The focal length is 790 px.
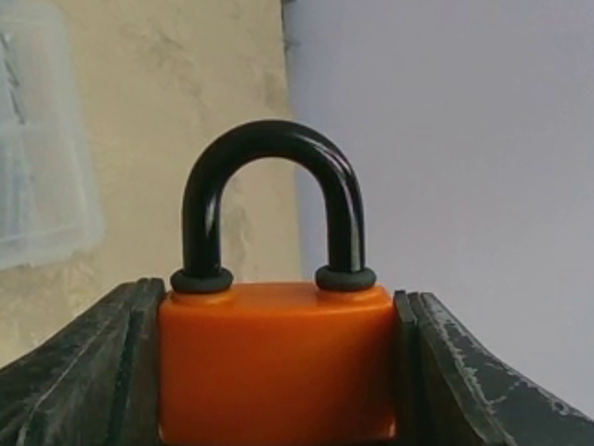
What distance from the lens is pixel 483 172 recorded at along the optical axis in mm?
759

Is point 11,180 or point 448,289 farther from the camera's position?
point 448,289

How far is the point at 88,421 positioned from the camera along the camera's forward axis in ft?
0.312

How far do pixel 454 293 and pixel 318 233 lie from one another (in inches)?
6.22

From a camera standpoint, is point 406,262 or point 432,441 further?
point 406,262

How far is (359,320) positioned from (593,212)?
63.4 centimetres

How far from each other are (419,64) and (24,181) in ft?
1.689

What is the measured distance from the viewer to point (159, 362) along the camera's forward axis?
13.3cm

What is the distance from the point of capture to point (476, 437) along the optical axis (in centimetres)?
7.9

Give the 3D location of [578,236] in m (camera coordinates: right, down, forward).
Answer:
(0.257, 0.012, 0.709)

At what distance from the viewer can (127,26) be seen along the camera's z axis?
1.847ft

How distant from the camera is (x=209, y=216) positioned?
13.7 centimetres

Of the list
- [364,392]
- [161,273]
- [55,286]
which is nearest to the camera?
[364,392]

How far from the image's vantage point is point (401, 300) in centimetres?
13.3

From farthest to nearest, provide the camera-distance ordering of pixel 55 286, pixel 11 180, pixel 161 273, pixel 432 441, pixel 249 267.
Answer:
pixel 249 267 → pixel 161 273 → pixel 55 286 → pixel 11 180 → pixel 432 441

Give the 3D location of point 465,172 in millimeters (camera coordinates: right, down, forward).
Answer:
(166, -50, 768)

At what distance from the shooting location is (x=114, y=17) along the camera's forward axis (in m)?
0.553

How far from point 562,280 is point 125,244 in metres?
0.402

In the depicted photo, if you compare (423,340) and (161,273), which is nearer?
(423,340)

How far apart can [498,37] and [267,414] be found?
2.336ft

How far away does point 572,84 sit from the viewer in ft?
2.413

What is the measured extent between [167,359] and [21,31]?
319mm

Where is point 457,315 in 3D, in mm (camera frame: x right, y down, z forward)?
(153, 87, 746)
